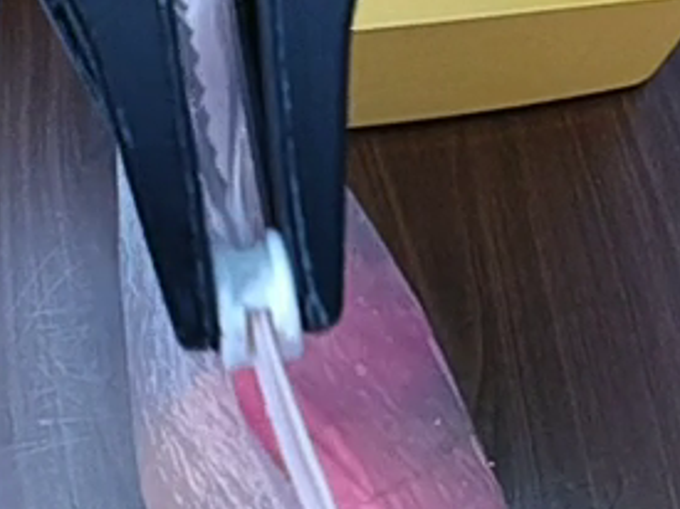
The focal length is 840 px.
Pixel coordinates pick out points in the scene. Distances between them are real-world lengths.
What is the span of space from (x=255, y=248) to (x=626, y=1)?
367 mm

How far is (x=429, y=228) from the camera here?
47.7 centimetres

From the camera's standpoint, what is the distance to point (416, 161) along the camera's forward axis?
19.48 inches

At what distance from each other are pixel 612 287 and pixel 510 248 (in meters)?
0.063

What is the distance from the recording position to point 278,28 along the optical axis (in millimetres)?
87

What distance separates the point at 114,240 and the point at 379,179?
0.518ft

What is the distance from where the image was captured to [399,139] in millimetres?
500

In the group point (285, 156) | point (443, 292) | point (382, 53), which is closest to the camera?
point (285, 156)

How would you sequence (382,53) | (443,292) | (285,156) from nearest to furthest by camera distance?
(285,156)
(382,53)
(443,292)

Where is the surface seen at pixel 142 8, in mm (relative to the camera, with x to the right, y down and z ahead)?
(-21, -26, 85)

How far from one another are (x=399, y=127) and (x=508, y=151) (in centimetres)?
6.8

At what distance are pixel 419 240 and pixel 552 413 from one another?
0.122 m

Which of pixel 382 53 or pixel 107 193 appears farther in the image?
pixel 107 193

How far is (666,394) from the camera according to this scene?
437 millimetres

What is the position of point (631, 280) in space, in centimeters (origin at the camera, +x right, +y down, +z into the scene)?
(16.8, 1.5, 46.5)

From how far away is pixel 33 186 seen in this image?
1.595 feet

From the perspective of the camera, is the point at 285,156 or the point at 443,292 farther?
the point at 443,292

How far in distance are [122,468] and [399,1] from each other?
339mm

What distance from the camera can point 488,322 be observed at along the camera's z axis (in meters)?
0.454

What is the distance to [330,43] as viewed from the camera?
3.49 inches

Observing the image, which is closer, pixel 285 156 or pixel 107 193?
pixel 285 156

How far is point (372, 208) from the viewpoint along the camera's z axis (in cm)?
48.1

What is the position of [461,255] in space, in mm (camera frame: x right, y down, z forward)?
(68, 1, 470)
